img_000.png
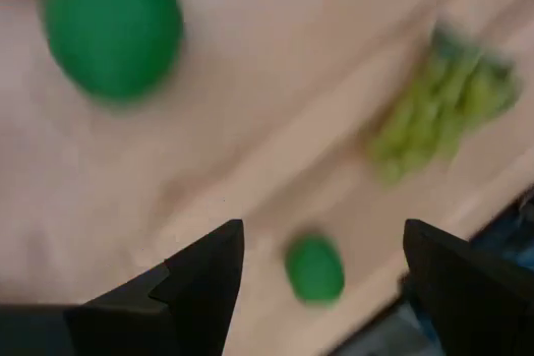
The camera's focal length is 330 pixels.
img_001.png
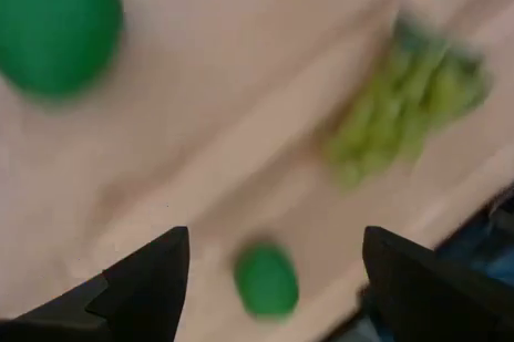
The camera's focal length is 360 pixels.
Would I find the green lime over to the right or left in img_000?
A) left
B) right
A)
